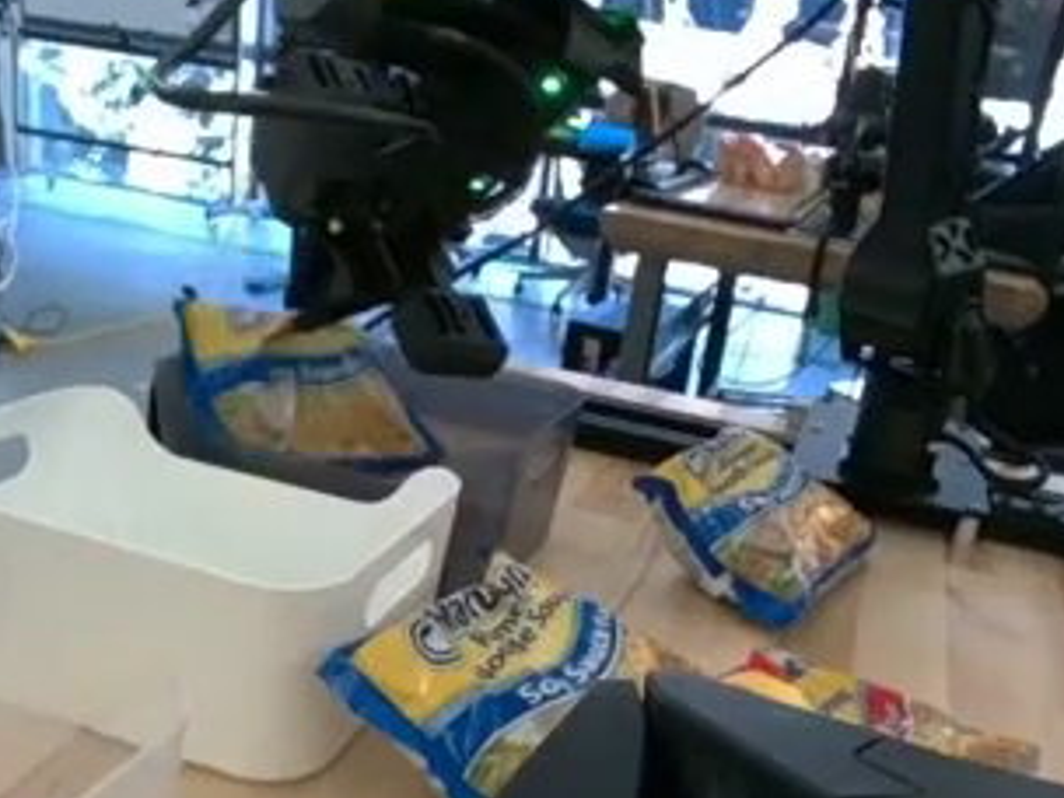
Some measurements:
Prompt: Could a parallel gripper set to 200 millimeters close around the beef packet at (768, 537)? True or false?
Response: true

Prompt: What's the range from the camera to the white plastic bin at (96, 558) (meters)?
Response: Its depth is about 0.379 meters.

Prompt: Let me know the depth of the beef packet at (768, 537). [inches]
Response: That's 23.1 inches.

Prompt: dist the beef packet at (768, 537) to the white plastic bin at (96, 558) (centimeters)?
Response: About 33.8 centimeters, straight-line.

